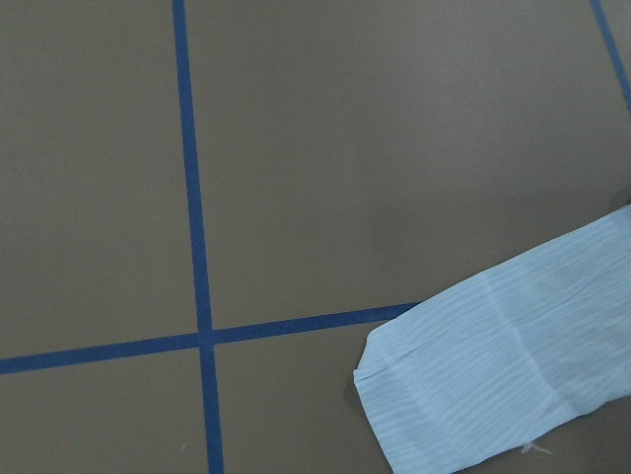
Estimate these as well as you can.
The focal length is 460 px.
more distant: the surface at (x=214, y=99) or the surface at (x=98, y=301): surface at (x=214, y=99)
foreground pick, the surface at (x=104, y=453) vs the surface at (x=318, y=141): surface at (x=104, y=453)
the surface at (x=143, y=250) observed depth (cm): 33
